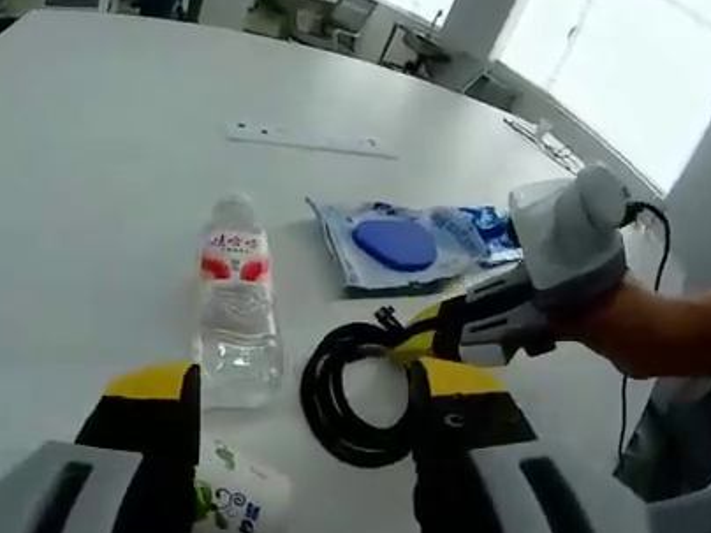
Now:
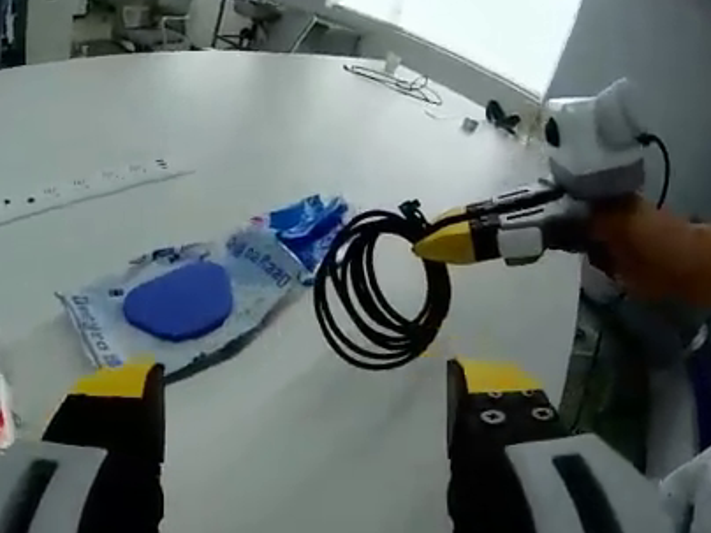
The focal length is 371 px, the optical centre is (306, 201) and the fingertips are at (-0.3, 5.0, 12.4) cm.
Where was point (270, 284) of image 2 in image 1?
[463, 253]
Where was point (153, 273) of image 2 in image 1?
[375, 217]
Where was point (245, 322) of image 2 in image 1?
[444, 272]
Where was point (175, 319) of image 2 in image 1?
[395, 252]
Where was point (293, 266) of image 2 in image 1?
[481, 246]
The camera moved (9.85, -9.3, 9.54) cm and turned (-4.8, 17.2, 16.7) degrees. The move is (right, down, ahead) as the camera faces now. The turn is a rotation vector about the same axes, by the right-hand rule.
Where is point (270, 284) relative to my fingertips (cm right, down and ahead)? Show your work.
In image 1: (463, 253)
Lens distortion: small
Without the rotation = (463, 253) rotated by (4.8, -17.2, -16.7) degrees = (347, 191)
Disparity in y = 191 − 284 = -93 px
Pixels from centre = 191 − 201 = -10 px
Depth = (focal length × move down − pixels from centre × move ahead) / disparity = (371 × (-9.3) − (-10) × 9.54) / (-93) = (-3450.3 − (-95.4)) / (-93) = -3354.9 / (-93) = 36.1 cm
Right of the camera ≈ -3.6 cm
Down from the camera ≈ 8.2 cm
Offset = (right, down, depth) − fingertips = (-3.6, 8.2, 36.1) − (-0.3, 5.0, 12.4) = (-3.3, 3.2, 23.7) cm
If I closed now, would that point be between the fingertips? no
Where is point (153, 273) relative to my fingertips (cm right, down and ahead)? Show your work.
In image 1: (375, 217)
Lens distortion: too large to triangulate
Estimated depth ≈ 33.3 cm
Right of the camera ≈ -14.8 cm
Down from the camera ≈ 6.9 cm
Offset = (right, down, depth) − fingertips = (-14.8, 6.9, 33.3) − (-0.3, 5.0, 12.4) = (-14.5, 1.9, 20.9) cm
If I closed now, would that point be between the fingertips? no
